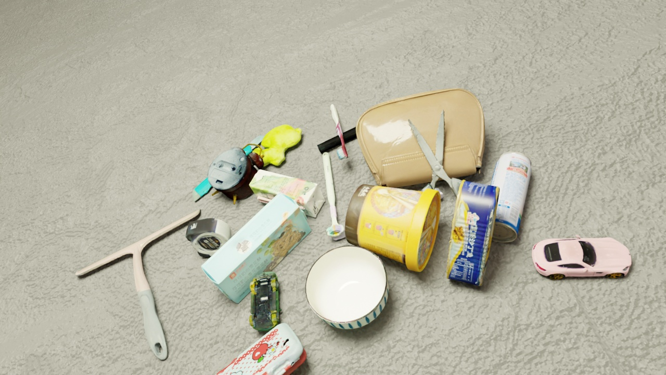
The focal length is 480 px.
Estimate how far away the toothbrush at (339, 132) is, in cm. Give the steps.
Edge pixels: (331, 104), (343, 158)
Real size parallel to the image plane ≈ 10.4 cm
Size in pixels = √((343 − 331)² + (158 − 104)²) = 55 px
Distance from the camera = focal length × real size / size in pixels = 480 × 10.4 / 55 = 90.8 cm
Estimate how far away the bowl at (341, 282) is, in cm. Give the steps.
Edge pixels: (347, 245), (347, 329)
Real size parallel to the image plane ≈ 12.0 cm
Size in pixels = 329 − 245 = 84 px
Distance from the camera = focal length × real size / size in pixels = 480 × 12.0 / 84 = 68.6 cm
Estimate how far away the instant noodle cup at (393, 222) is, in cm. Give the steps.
Edge pixels: (345, 226), (438, 226)
Real size parallel to the image plane ≈ 13.7 cm
Size in pixels = 438 − 345 = 93 px
Distance from the camera = focal length × real size / size in pixels = 480 × 13.7 / 93 = 70.7 cm
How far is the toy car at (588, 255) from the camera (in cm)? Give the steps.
Edge pixels: (532, 259), (630, 256)
Real size parallel to the image plane ≈ 13.3 cm
Size in pixels = √((630 − 532)² + (259 − 256)²) = 98 px
Distance from the camera = focal length × real size / size in pixels = 480 × 13.3 / 98 = 65.1 cm
